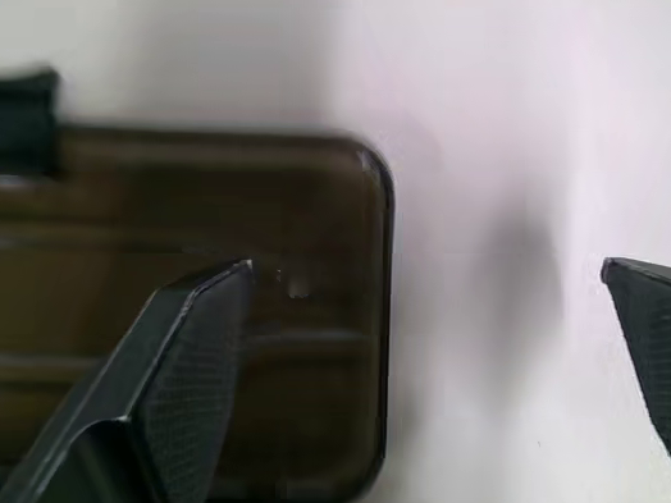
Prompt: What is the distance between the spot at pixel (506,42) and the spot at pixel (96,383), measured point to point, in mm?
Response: 120 mm

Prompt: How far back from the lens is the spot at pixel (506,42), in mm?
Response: 127 mm

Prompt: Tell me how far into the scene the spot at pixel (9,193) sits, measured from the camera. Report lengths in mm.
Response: 117 mm

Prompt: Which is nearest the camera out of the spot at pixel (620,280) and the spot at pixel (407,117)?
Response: the spot at pixel (620,280)

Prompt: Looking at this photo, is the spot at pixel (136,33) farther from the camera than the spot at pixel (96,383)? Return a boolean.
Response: true

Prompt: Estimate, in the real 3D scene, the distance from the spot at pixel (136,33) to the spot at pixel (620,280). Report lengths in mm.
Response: 126 mm

